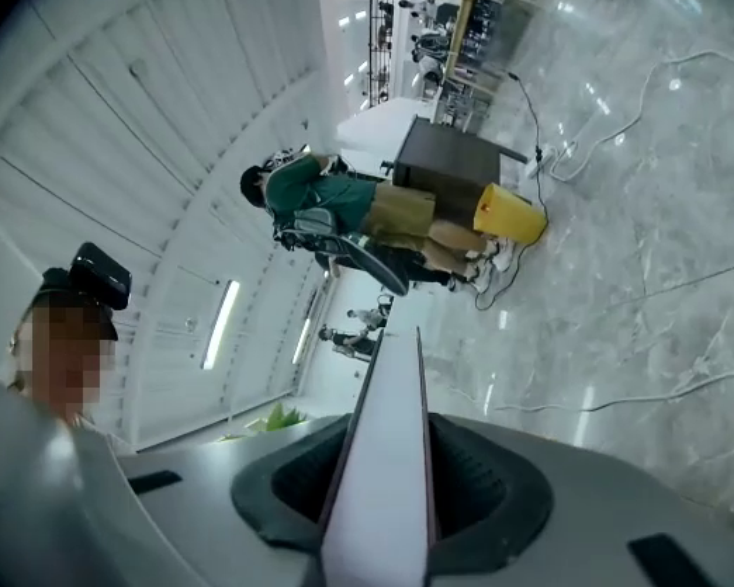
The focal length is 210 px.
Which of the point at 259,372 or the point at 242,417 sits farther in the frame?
the point at 259,372

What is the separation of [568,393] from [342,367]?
5671mm

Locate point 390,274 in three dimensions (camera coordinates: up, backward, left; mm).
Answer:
(92, -1009, -110)

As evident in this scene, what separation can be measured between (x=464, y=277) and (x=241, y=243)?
2.960 m

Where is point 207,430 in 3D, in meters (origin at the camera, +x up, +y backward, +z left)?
(-2.011, -2.493, 2.497)

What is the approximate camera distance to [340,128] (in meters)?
4.024

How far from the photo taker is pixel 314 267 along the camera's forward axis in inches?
212.53

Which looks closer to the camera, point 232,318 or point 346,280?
point 232,318

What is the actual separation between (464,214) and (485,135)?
2.164 m

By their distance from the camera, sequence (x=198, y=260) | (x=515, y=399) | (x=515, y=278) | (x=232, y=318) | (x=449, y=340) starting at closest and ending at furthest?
(x=515, y=399)
(x=515, y=278)
(x=449, y=340)
(x=198, y=260)
(x=232, y=318)

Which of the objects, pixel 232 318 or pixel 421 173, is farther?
pixel 232 318

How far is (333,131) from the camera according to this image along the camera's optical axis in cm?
380.9

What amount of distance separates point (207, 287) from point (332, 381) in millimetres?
4163

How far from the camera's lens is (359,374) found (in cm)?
555.6

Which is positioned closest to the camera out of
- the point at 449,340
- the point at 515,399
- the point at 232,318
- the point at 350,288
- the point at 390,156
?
the point at 515,399

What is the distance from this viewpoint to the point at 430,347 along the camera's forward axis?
227.1 cm

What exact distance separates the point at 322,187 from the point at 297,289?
13.990ft

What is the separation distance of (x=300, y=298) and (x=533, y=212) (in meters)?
5.066

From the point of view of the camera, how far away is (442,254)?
49.71 inches

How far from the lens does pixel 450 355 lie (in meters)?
1.552

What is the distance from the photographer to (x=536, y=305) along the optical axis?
2.255 feet

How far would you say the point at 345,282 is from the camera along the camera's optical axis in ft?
19.525

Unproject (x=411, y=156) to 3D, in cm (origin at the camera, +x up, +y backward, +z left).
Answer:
(70.3, -97.1, -21.0)
